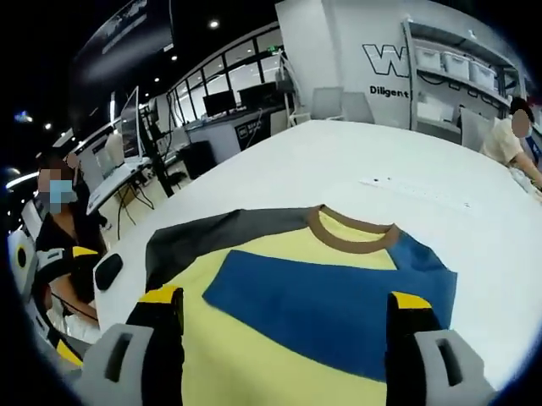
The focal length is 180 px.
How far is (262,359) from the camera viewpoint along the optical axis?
5.12 inches

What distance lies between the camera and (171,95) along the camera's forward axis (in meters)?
4.226

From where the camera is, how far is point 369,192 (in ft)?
1.018

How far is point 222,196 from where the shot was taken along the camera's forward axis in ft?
1.285

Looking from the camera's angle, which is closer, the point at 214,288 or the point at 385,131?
the point at 214,288

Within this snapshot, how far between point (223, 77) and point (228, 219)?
453.5 cm

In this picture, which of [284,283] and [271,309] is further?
[284,283]

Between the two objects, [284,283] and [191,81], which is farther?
[191,81]

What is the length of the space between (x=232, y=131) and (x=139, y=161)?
5.291 feet

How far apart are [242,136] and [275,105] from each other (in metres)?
0.725

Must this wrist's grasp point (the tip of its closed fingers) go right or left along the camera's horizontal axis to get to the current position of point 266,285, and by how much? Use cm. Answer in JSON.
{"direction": "left", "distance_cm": 2.9}

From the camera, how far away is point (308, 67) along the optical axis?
1703mm

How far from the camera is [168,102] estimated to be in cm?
433.2

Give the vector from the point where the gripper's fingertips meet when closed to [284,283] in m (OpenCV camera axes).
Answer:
(-0.007, 0.028, 0.068)

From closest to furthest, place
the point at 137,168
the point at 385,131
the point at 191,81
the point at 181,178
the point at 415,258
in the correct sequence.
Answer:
the point at 415,258, the point at 137,168, the point at 385,131, the point at 181,178, the point at 191,81

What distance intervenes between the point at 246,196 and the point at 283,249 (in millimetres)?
174

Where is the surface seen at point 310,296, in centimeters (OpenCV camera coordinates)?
(3.1, 9.1, 17.7)

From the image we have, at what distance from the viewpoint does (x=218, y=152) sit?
2141 mm

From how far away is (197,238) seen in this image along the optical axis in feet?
0.924

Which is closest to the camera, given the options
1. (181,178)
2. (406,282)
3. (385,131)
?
(406,282)

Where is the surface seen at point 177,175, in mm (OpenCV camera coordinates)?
(-1842, -653, 2736)

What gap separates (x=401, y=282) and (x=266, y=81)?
12.457ft

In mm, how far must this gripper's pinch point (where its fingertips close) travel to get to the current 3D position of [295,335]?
69

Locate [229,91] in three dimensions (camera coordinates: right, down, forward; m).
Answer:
(-0.809, -1.897, 2.257)

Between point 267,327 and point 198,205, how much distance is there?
313 mm

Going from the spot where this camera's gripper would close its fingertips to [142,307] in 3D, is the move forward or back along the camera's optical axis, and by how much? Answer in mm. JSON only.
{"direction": "back", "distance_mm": 62}

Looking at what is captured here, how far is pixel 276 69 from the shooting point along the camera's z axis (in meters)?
2.580
